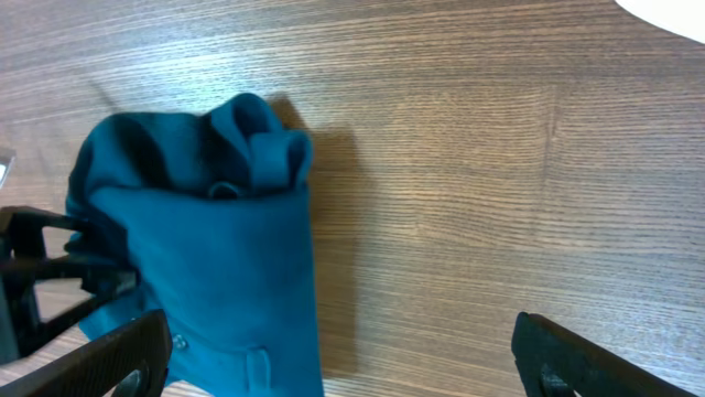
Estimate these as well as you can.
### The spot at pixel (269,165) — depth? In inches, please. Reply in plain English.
The spot at pixel (269,165) appears at a camera distance of 9.4 in.

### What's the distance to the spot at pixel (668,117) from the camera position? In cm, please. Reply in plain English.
The distance between the lens and the spot at pixel (668,117) is 19.5 cm.

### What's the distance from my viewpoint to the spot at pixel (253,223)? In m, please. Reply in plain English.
The spot at pixel (253,223) sits 0.223 m from the camera.

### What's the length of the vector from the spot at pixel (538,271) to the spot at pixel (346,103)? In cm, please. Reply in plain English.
The vector from the spot at pixel (538,271) to the spot at pixel (346,103) has a length of 17.0 cm.

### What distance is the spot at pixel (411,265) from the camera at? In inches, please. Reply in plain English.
Measured from the camera, the spot at pixel (411,265) is 10.2 in away.

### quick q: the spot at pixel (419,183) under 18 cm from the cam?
no

